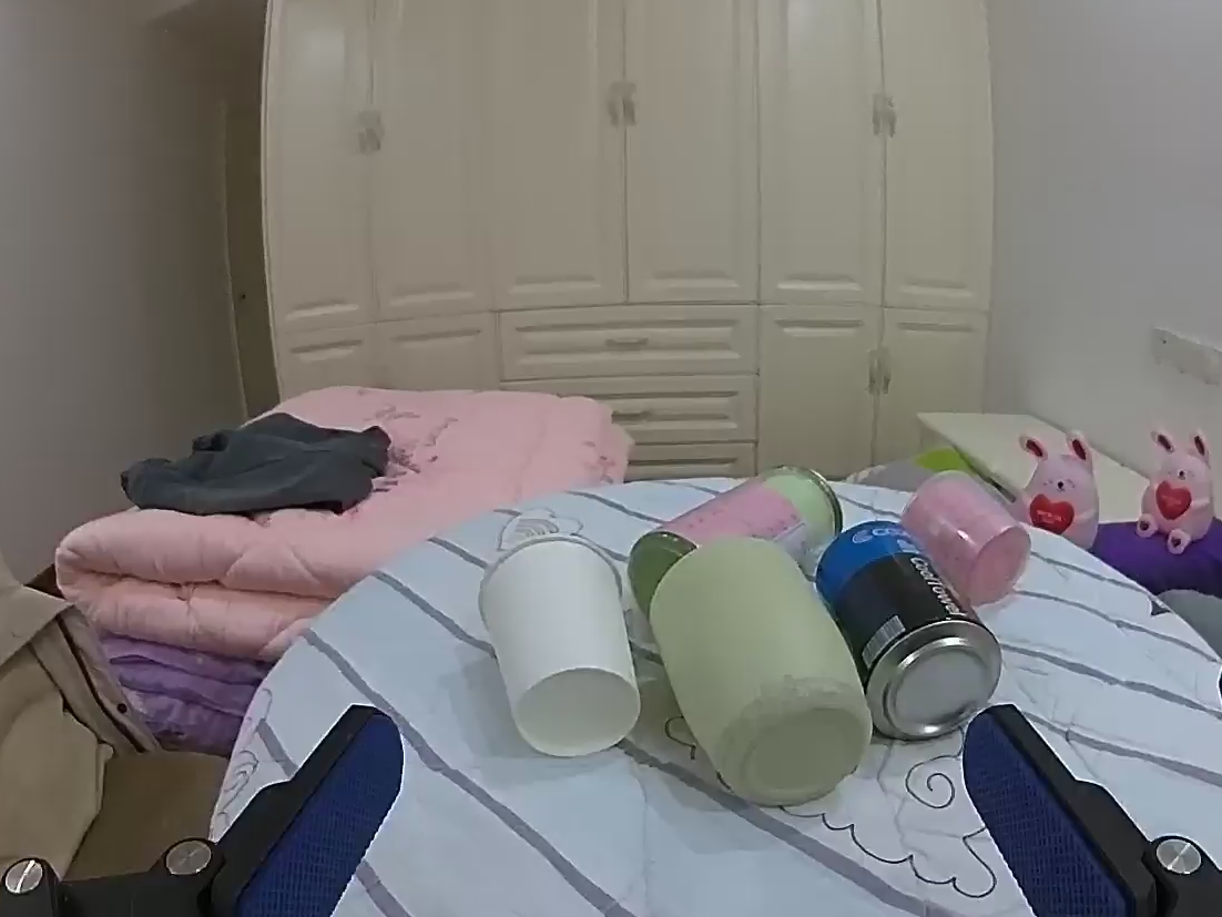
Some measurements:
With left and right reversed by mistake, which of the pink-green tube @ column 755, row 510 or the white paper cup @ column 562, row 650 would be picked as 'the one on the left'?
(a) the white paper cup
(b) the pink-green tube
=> b
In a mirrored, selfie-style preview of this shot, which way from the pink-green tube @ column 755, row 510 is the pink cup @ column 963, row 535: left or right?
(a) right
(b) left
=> b
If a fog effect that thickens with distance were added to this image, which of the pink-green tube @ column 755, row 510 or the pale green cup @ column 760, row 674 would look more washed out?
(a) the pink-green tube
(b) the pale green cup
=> a
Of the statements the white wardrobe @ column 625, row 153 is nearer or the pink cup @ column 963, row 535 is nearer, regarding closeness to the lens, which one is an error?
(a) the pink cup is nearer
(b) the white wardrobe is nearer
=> b
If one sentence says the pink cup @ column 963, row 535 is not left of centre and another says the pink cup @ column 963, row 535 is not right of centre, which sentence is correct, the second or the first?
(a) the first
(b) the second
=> a
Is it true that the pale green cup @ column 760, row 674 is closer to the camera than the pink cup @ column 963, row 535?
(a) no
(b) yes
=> b
